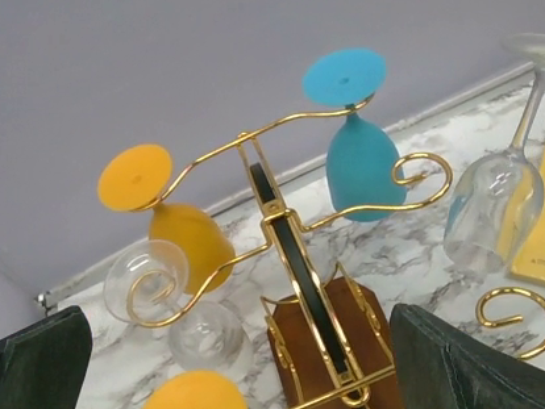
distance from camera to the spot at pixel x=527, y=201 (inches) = 15.8
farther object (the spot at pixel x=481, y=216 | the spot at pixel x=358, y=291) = spot at pixel x=358, y=291
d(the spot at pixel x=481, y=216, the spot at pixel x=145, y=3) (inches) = 15.3
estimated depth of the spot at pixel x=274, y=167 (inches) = 30.2
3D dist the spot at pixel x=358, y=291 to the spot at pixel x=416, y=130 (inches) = 11.2
